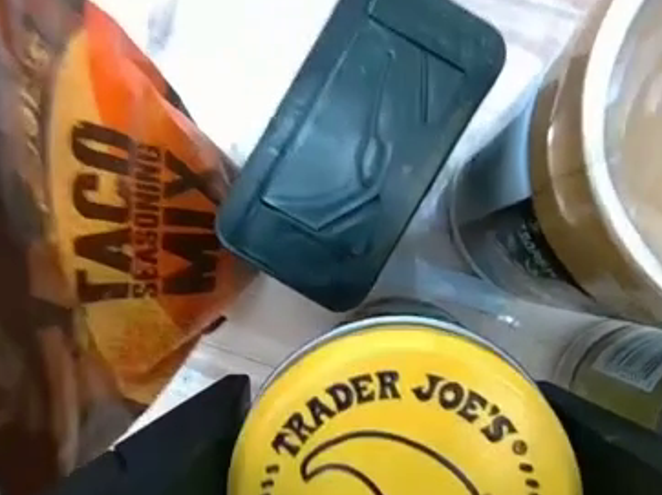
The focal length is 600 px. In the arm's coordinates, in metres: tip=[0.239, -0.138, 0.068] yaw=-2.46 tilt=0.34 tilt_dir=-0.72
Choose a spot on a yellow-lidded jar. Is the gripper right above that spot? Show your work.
Yellow-lidded jar: at (408, 488)
Spot straight below the gripper: (391, 404)
Offset right in the picture ~ 0.000 m
Offset up in the picture ~ -0.004 m
Picture right, in the arm's axes = (cos(yaw), sin(yaw)) = (cos(-2.46), sin(-2.46)) = (-0.777, -0.630)
Picture up, in the arm's axes = (-sin(yaw), cos(yaw)) = (0.630, -0.777)
Move = offset right * picture right + offset up * picture up = 0.000 * (-0.777, -0.630) + (-0.004) * (0.630, -0.777) = (-0.003, 0.003) m
Target = tip + move = (0.239, -0.138) + (-0.003, 0.003) = (0.236, -0.135) m
Length of the move = sqrt((-0.003)**2 + 0.003**2) = 0.004 m
Lined up (within 0.02 m)? 0.004 < 0.02, so yes
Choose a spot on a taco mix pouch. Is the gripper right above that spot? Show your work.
Taco mix pouch: at (96, 245)
Spot straight below the gripper: (391, 404)
Offset right in the picture ~ -0.054 m
Offset up in the picture ~ 0.028 m
Picture right, in the arm's axes = (cos(yaw), sin(yaw)) = (cos(-2.46), sin(-2.46)) = (-0.777, -0.630)
Picture up, in the arm's axes = (-sin(yaw), cos(yaw)) = (0.630, -0.777)
Move = offset right * picture right + offset up * picture up = -0.054 * (-0.777, -0.630) + 0.028 * (0.630, -0.777) = (0.060, 0.012) m
Target = tip + move = (0.239, -0.138) + (0.060, 0.012) = (0.299, -0.126) m
Length of the move = sqrt(0.060**2 + 0.012**2) = 0.061 m
Lined up (within 0.02 m)? 0.061 >= 0.02, so no
